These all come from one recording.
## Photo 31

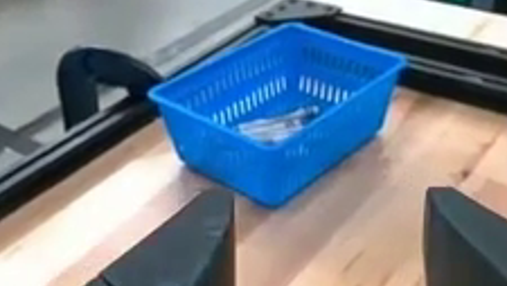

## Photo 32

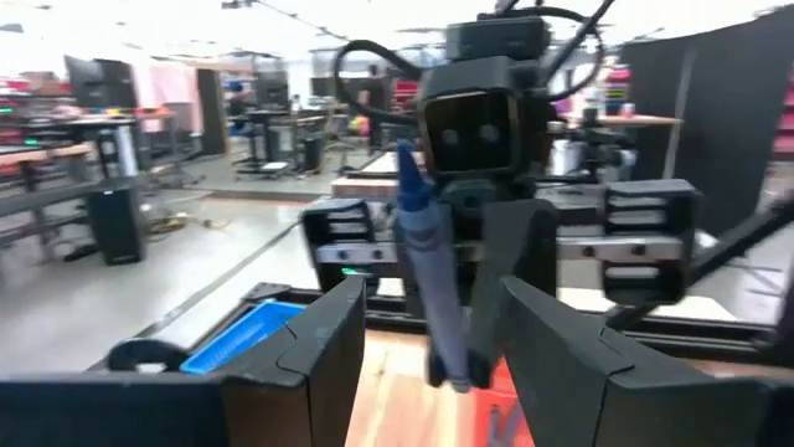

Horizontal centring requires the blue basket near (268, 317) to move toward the right.
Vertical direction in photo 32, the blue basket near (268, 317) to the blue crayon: up.
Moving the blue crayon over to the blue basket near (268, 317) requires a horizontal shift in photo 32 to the left.
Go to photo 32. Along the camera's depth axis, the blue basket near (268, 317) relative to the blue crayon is farther.
